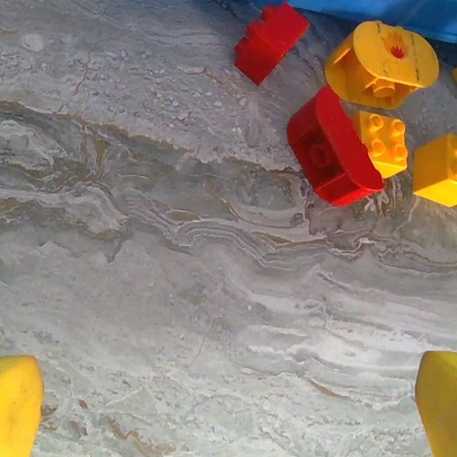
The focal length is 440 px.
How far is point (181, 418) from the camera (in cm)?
20.0
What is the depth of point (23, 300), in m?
0.190
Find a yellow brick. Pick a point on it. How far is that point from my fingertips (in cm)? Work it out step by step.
Where the fingertips would meet: at (227, 379), depth ≈ 9.3 cm
Yellow brick: at (442, 169), depth ≈ 26.2 cm
Ahead = object depth - fingertip depth = 26.2 - 9.3 = 16.9 cm
Right of the fingertips ≈ 13.1 cm
Down from the fingertips ≈ -6.1 cm
Total distance = √(ahead² + right² + down²) = √(16.9² + 13.1² + (-6.1)²) = 22.2 cm
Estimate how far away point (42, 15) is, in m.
0.226
